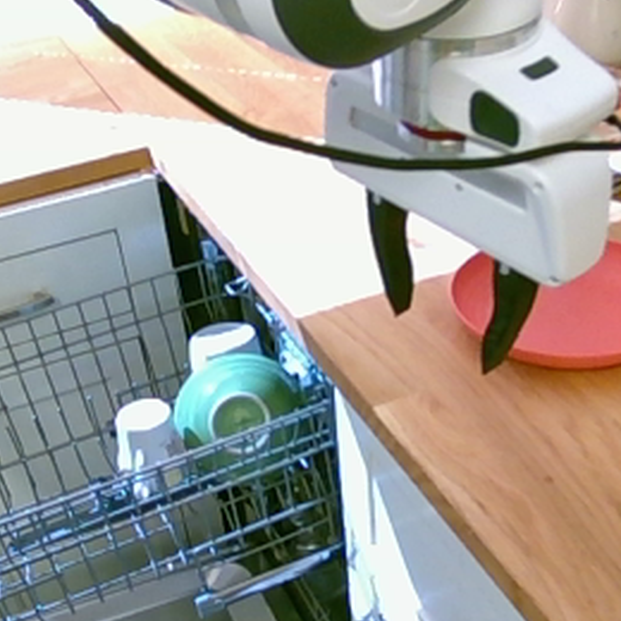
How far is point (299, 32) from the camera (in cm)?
38.8
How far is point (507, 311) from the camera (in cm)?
56.1
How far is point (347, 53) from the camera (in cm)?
39.9
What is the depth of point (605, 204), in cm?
48.7
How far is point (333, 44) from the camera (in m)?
0.393
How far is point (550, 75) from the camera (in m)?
0.457
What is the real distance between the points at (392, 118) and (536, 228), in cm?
11.7
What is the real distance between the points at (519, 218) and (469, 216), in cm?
3.9
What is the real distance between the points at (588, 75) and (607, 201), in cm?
6.5
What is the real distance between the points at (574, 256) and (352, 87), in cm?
17.6
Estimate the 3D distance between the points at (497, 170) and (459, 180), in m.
0.030
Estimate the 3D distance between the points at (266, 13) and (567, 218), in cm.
18.4
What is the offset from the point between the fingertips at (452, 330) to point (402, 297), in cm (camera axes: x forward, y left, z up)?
1.3, 3.3, 2.5
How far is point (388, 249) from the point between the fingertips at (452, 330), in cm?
7.1
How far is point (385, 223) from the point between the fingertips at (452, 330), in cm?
8.6
